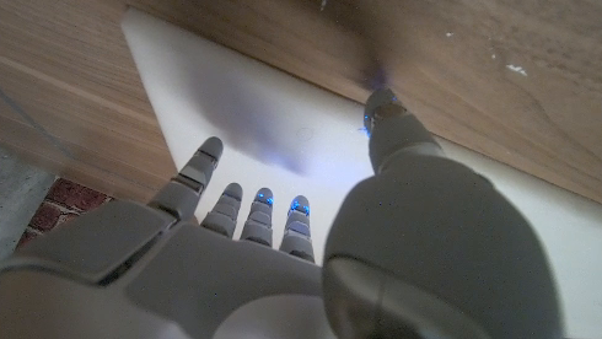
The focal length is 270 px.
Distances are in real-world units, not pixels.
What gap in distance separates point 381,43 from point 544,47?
0.058 meters

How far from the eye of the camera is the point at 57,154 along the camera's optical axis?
0.464 m

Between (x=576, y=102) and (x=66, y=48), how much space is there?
301 mm

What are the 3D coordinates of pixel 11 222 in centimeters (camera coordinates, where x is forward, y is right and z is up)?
(64.6, -74.3, -12.7)

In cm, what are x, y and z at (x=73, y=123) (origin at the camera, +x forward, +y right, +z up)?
(31.1, -27.5, 5.1)

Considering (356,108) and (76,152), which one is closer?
(356,108)

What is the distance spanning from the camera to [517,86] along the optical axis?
127 millimetres

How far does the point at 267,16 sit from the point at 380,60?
0.056 metres

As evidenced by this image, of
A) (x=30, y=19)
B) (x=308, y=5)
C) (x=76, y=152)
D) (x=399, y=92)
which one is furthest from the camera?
(x=76, y=152)

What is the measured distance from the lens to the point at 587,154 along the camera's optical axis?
0.148 m

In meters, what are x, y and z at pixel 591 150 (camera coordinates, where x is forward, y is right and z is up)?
(0.146, 0.142, 0.008)

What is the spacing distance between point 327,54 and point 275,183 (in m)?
0.121

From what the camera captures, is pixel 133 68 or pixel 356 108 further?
pixel 133 68

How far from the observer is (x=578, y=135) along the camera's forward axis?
140 mm

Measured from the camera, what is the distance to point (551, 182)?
17.3 centimetres

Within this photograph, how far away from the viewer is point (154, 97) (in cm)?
19.0

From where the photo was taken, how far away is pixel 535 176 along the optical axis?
17.2 cm

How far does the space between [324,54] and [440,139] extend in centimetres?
8.2

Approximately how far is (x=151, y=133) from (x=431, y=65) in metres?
0.257

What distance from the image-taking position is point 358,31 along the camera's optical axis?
0.123 meters

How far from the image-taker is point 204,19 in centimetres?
13.8

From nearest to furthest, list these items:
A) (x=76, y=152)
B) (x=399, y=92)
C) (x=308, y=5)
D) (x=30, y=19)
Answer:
(x=308, y=5)
(x=399, y=92)
(x=30, y=19)
(x=76, y=152)

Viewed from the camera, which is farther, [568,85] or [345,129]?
[345,129]
